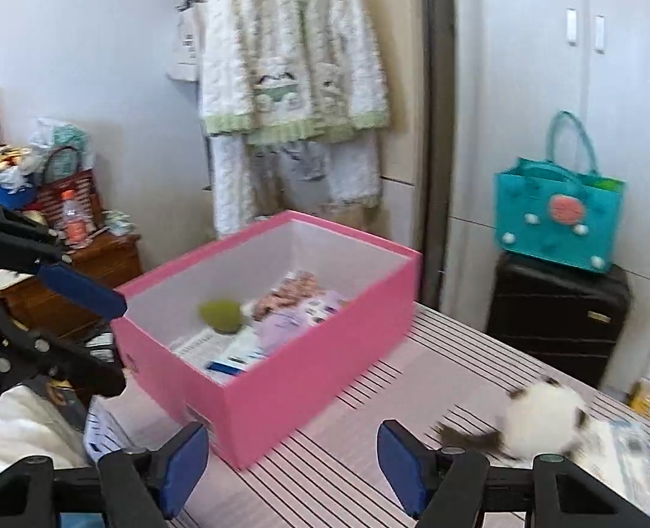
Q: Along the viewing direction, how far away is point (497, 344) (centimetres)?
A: About 53.1 centimetres.
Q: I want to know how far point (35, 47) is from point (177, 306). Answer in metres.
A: It's about 1.268 metres.
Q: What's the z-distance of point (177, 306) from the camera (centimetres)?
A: Close to 50.8 centimetres.
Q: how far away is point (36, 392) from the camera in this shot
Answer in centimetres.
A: Depth: 79.9 centimetres.
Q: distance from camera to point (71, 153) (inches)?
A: 50.0 inches or so.
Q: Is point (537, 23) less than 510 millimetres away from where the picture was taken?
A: no
